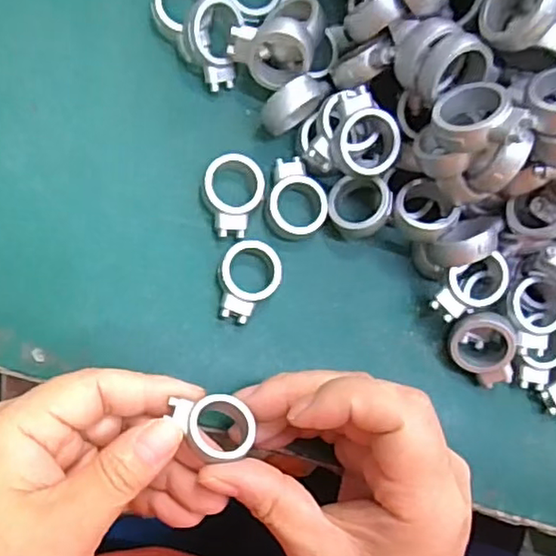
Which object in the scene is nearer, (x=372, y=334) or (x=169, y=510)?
(x=169, y=510)

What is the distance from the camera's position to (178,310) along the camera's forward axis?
258 millimetres

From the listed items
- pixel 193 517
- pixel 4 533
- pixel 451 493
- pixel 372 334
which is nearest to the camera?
pixel 4 533

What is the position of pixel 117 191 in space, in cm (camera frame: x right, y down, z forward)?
(-6.9, -3.6, 26.0)

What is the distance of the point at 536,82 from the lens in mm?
248

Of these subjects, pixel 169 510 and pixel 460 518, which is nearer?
pixel 460 518

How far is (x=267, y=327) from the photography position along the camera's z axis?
267mm

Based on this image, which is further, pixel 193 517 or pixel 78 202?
pixel 78 202

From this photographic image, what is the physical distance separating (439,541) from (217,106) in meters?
0.197

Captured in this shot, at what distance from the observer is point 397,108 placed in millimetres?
277

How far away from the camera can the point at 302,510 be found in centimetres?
21.1

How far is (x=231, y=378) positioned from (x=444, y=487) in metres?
0.101

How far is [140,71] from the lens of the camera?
0.890 ft

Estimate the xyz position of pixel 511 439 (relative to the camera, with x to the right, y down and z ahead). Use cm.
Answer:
(10.6, 7.6, 28.9)

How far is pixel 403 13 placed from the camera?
0.258 m

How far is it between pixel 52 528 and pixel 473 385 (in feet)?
0.641

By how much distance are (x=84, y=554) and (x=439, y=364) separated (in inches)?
6.99

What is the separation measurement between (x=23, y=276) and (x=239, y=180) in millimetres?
102

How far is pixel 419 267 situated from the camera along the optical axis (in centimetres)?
28.9

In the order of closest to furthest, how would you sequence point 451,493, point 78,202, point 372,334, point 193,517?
1. point 451,493
2. point 193,517
3. point 78,202
4. point 372,334

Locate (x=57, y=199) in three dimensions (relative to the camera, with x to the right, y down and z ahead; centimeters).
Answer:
(-9.4, -3.3, 25.2)

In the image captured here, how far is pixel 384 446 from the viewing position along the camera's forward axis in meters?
0.197

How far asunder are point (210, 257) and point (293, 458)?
0.315 feet
